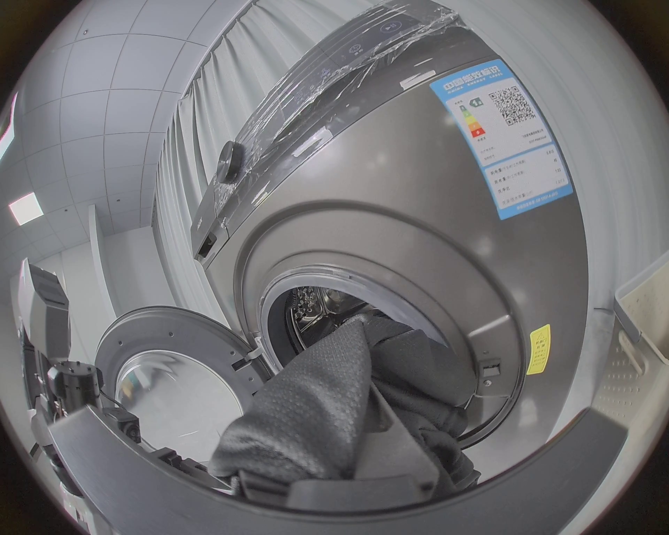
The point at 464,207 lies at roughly 11 centimetres from the camera.
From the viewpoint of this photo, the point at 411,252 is 14 centimetres away.
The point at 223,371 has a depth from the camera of 29 centimetres.
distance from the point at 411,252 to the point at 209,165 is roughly 151 centimetres
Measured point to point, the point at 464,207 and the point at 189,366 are 46 centimetres apart.
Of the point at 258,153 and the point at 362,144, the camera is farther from the point at 258,153.
